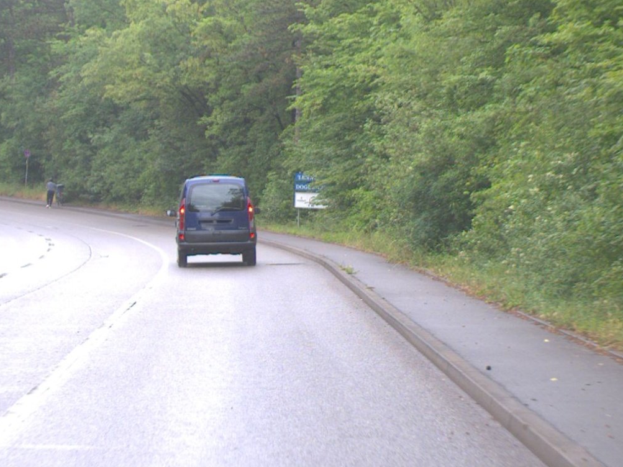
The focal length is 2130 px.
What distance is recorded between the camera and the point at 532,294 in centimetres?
2548

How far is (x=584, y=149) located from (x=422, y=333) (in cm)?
608

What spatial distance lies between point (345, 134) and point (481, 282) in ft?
121

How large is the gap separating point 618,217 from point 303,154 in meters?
52.8

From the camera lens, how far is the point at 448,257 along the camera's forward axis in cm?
3835

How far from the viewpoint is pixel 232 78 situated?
79231 mm

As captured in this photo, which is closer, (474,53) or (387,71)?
(474,53)

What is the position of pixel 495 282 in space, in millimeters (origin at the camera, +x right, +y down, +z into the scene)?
(2615, 696, 30345)

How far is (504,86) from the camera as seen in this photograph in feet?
127

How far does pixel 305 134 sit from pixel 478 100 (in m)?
24.3

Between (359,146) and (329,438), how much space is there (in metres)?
50.6

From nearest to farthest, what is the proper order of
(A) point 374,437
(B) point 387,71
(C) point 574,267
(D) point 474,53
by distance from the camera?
(A) point 374,437 → (C) point 574,267 → (D) point 474,53 → (B) point 387,71

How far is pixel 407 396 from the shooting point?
52.0ft

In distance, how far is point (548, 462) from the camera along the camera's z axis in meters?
12.0

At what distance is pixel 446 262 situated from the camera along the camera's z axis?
37.5 metres

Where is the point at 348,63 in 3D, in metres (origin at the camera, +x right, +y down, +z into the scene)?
(1.09, -5.03, 63.45)

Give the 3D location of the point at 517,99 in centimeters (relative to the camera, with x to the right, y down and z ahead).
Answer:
(372, -241, 3851)

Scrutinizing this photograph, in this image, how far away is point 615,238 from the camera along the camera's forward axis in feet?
75.1

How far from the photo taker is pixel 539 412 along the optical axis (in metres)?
13.6

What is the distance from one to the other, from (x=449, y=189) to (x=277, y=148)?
41572 millimetres

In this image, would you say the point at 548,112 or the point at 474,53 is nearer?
the point at 548,112

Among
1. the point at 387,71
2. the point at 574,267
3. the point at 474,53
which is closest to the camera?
the point at 574,267
